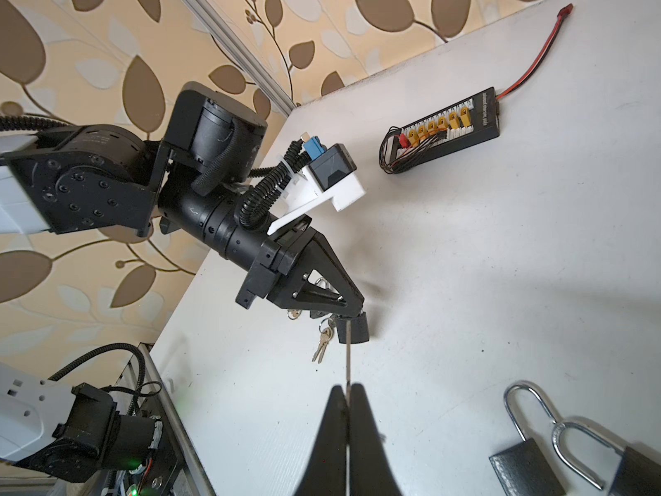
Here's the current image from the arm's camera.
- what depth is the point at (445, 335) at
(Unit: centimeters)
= 24.6
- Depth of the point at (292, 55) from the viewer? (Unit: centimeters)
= 70.7
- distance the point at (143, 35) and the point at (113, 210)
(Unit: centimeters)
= 65.9
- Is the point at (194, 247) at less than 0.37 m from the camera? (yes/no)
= No
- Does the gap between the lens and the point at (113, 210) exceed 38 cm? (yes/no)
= No
